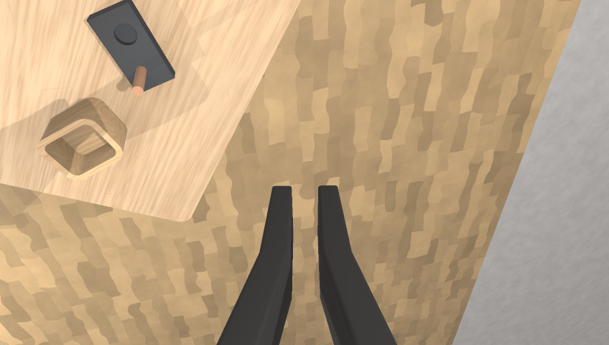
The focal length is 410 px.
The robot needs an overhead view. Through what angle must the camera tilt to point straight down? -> 40°
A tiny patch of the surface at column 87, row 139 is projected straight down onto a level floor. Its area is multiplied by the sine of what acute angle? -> 90°
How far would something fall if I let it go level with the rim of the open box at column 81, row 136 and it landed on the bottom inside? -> 43 mm
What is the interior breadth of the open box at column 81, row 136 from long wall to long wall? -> 50 mm
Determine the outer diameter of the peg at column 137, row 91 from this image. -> 11 mm
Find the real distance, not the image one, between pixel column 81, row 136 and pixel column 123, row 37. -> 138 mm
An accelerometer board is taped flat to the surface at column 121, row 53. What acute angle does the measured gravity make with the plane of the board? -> 90°
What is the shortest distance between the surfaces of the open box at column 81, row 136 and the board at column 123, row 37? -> 45 mm
